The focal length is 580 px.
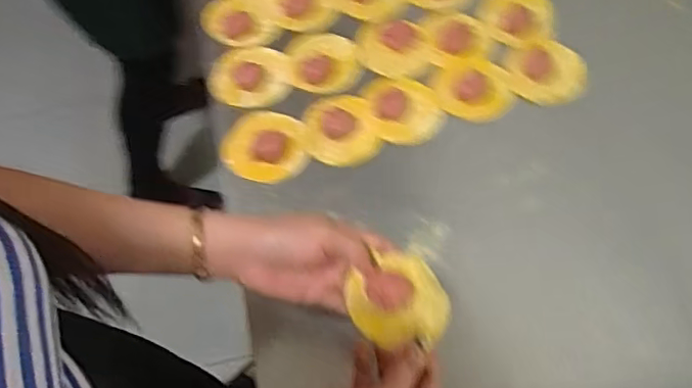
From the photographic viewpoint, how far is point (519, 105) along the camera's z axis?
632 millimetres

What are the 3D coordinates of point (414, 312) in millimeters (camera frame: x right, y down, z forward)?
(50, 87, 426)

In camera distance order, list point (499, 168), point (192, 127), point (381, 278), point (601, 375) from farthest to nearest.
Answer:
point (192, 127), point (499, 168), point (601, 375), point (381, 278)

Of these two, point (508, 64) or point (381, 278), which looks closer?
point (381, 278)

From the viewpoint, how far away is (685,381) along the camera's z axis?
451 mm

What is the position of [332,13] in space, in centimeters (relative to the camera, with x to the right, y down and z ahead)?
(-1.6, -21.5, 69.3)

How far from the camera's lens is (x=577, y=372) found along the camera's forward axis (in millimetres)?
526

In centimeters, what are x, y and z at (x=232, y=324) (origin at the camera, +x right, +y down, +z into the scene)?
(-24.3, 28.0, 124.8)

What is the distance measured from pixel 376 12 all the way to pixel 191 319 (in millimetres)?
816

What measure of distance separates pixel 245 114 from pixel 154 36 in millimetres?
500

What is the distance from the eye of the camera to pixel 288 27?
2.237 feet

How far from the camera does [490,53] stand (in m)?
0.654

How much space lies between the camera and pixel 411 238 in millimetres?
559

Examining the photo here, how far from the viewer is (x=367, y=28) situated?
2.232 feet

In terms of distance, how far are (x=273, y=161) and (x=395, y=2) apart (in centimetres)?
25.5

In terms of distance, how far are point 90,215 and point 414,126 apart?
34.2 centimetres

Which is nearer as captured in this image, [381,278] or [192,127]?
[381,278]

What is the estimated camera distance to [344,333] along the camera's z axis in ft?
1.777

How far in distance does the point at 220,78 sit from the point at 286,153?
123 millimetres

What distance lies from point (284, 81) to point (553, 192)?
315 millimetres

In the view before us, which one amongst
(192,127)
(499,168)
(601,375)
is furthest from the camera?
(192,127)

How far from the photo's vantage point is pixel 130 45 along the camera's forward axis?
103.8 cm

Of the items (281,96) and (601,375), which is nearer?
(601,375)
